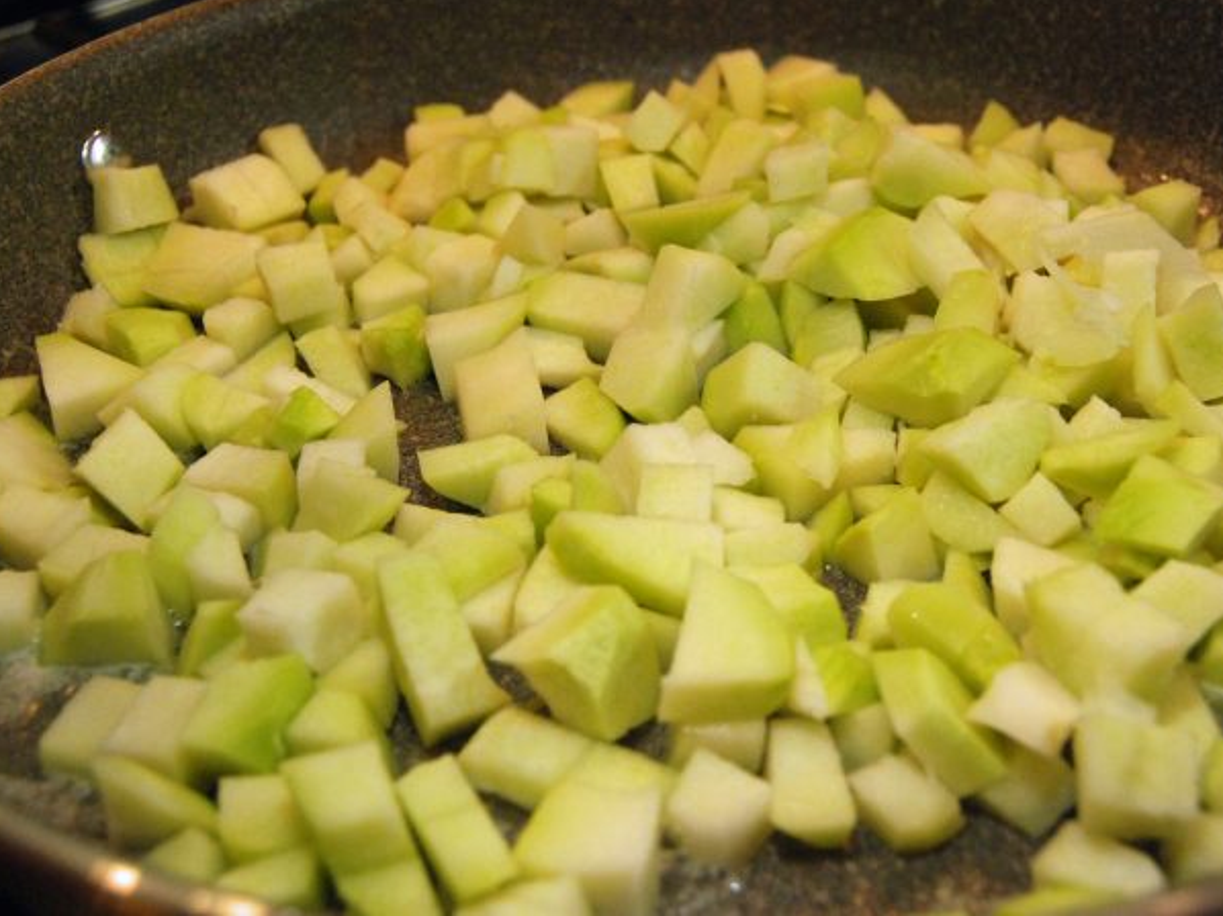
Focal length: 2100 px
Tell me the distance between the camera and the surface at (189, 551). 35.1 centimetres
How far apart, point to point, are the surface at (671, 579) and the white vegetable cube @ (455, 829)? 5.6 centimetres
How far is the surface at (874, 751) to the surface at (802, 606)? 2.6 centimetres
